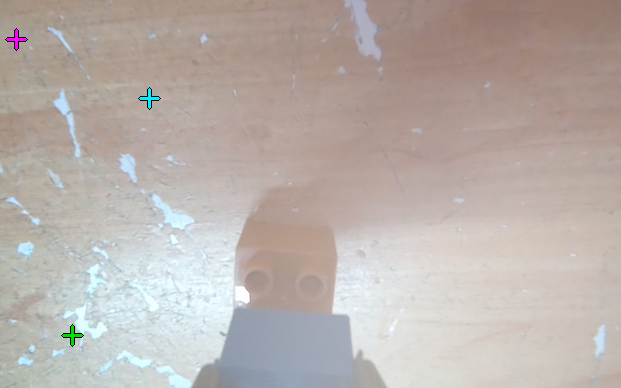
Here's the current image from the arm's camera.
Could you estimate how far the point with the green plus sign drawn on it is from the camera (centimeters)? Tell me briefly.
It's about 15 cm away.
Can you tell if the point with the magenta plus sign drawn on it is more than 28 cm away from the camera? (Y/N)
N
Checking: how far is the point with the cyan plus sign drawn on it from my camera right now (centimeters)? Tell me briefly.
Approximately 13 cm.
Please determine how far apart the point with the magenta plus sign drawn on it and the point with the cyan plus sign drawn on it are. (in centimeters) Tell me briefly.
~5 cm
